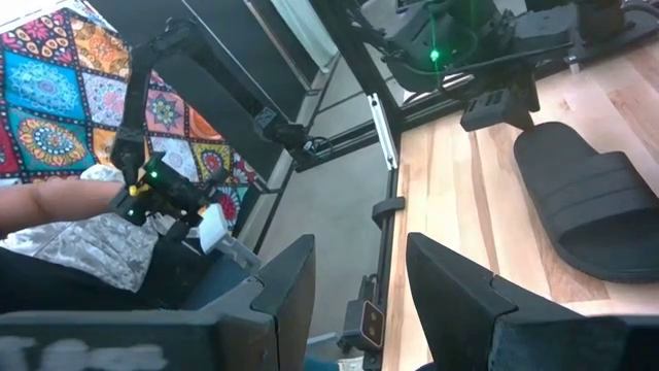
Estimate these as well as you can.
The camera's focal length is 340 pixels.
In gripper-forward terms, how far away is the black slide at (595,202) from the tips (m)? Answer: 0.202 meters
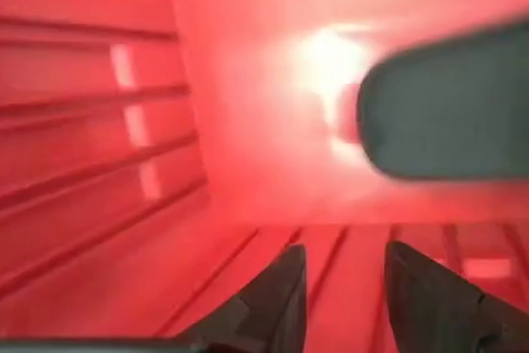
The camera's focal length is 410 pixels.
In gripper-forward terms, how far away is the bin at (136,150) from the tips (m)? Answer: 0.106 meters
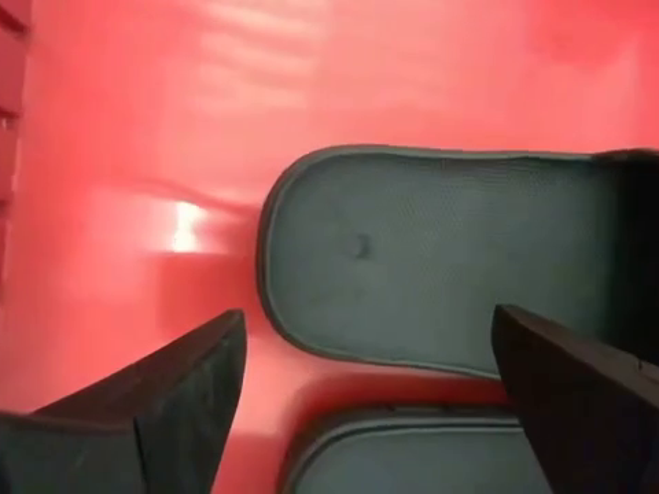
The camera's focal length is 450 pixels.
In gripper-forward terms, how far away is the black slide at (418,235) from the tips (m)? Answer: 0.061 meters
